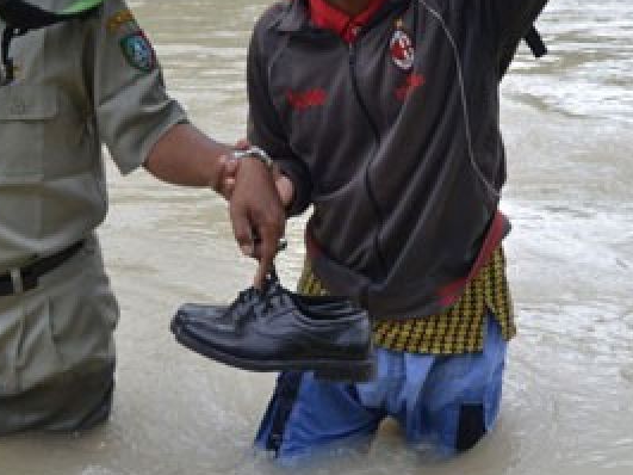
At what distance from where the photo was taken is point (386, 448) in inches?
127

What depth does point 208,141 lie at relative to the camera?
2.83 m

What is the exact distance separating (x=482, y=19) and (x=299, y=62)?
0.40 m

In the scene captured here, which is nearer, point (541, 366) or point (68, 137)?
point (68, 137)

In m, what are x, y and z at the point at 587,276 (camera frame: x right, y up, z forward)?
(0.88, -0.13, 4.51)

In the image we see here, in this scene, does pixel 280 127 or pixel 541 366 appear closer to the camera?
pixel 280 127

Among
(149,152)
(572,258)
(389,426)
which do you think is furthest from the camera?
(572,258)

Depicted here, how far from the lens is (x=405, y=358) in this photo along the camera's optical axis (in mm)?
3051

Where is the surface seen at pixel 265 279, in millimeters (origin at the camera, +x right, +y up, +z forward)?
(-103, -84, 2759)

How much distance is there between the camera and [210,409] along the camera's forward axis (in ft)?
11.6

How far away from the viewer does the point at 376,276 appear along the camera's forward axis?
9.72 ft

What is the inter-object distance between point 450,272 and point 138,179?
302 cm

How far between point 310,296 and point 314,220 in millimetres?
256

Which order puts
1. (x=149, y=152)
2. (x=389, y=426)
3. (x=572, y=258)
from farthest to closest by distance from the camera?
(x=572, y=258)
(x=389, y=426)
(x=149, y=152)

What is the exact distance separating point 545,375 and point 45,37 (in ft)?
5.40

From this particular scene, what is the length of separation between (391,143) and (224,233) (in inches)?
90.0

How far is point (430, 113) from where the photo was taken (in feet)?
9.26

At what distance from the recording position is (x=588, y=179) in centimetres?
572

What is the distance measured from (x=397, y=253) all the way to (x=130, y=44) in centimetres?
71

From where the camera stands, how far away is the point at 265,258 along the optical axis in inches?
106

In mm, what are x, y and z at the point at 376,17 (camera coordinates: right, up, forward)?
(126, 463, 2867)

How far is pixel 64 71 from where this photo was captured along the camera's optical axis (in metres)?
2.83

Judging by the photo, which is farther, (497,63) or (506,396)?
(506,396)
